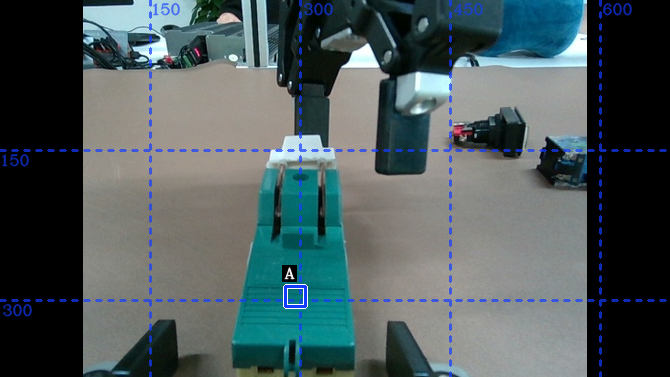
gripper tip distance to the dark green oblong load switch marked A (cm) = 3.9
